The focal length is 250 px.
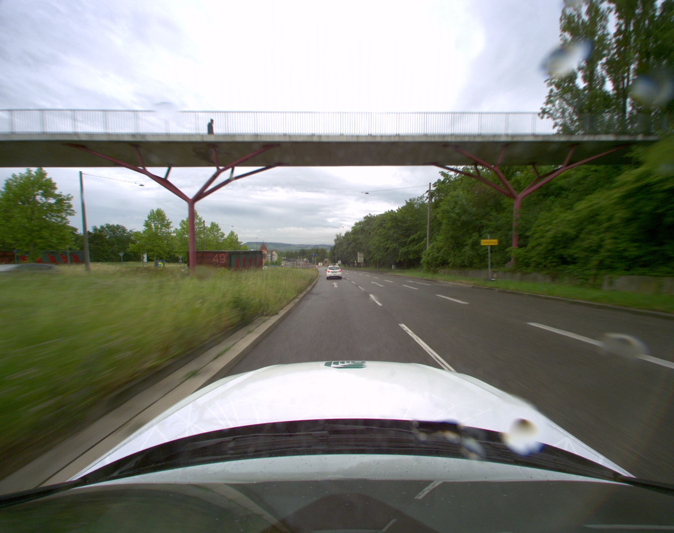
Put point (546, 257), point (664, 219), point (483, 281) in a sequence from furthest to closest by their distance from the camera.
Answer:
point (483, 281), point (546, 257), point (664, 219)

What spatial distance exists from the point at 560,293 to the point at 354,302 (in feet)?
26.1

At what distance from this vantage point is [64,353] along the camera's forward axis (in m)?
2.52

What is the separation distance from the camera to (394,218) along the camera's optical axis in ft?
139

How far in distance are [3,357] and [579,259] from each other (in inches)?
634

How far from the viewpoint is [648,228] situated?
858 centimetres

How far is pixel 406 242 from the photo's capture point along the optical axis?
42529 mm

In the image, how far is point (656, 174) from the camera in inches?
283

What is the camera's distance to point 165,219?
4692 cm

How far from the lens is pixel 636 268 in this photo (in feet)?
29.1

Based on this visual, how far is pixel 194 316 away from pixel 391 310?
20.1 feet

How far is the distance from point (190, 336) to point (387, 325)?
14.2 ft

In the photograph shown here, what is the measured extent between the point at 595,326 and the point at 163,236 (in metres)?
56.6

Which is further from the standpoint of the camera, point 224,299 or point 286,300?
point 286,300

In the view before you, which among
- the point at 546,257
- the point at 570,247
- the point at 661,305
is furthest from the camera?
the point at 546,257

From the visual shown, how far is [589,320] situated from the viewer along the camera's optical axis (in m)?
6.47

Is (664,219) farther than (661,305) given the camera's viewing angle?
Yes

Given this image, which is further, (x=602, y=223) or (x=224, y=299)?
(x=602, y=223)

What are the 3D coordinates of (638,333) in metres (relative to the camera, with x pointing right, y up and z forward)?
(6.19, -1.41, 5.26)

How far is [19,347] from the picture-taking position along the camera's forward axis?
2.28m

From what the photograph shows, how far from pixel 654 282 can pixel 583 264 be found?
2602 mm

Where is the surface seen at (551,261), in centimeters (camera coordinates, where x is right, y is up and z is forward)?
(1028, 19, 1234)

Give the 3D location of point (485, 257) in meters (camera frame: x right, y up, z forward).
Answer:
(11.25, 0.55, 19.72)
